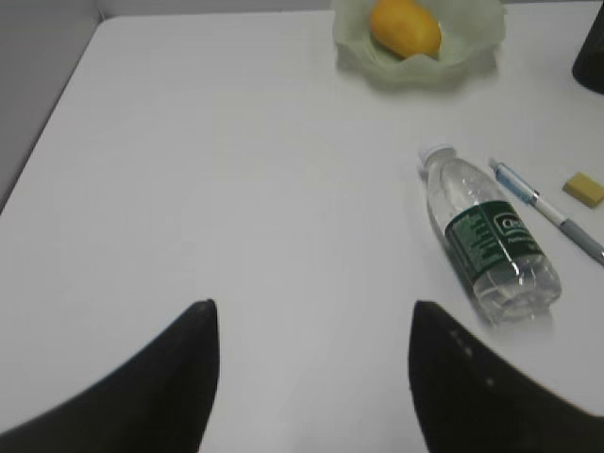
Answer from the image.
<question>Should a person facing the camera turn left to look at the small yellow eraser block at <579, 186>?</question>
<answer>Yes.</answer>
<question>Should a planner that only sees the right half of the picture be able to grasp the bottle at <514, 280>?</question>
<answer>Yes.</answer>
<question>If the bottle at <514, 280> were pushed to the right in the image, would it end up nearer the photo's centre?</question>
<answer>No.</answer>
